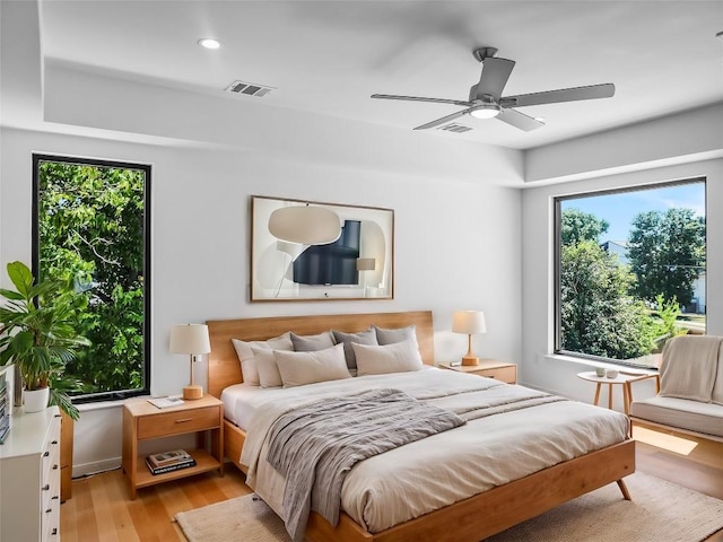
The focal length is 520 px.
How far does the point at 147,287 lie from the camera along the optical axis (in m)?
3.91

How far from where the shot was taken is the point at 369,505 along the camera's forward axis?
87.9 inches

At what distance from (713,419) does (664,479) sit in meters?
0.53

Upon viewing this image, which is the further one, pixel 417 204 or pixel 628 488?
pixel 417 204

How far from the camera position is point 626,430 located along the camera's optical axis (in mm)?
3336

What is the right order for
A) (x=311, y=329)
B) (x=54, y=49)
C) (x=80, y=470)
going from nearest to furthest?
(x=54, y=49)
(x=80, y=470)
(x=311, y=329)

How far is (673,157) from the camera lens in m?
4.33

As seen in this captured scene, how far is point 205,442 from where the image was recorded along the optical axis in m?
3.99

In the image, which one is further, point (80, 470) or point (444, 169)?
point (444, 169)

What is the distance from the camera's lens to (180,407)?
11.7 feet

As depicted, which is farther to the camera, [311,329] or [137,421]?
[311,329]

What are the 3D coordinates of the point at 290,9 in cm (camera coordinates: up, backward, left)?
(130, -260, 35)

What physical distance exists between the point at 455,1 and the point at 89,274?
3.04 meters

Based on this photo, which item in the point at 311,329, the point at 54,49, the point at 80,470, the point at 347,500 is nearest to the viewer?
the point at 347,500

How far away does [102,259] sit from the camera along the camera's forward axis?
12.5 ft

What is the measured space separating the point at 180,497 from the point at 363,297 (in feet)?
7.49

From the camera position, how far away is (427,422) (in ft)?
9.56

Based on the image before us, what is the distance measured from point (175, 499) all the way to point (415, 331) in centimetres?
258

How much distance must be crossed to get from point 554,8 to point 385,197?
2.65m

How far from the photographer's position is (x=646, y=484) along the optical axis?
3541mm

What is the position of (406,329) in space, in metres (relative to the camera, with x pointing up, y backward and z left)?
(-0.54, -4.87, -0.42)

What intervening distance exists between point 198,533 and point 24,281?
1.66m

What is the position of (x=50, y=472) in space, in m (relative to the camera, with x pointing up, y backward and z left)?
(-0.93, -2.41, 1.44)
